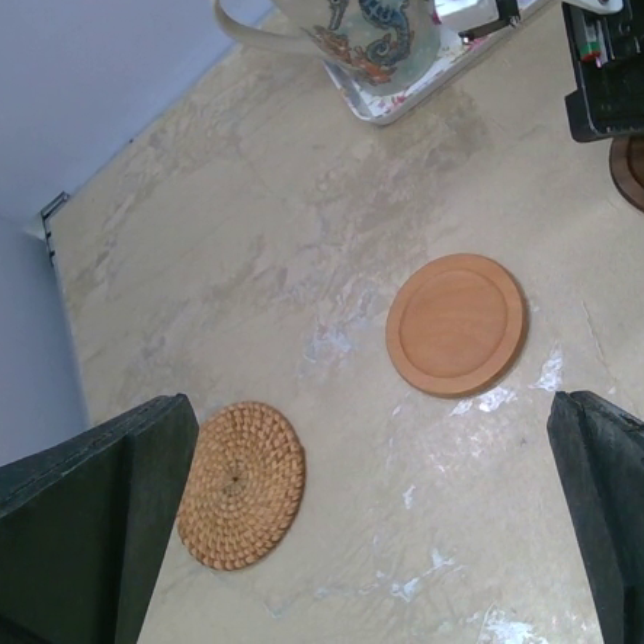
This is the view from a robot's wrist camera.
In this picture, the woven coaster @ (246, 476) is left of the gripper or right? Left
Depth estimate for the woven coaster @ (246, 476), please. 40.9cm
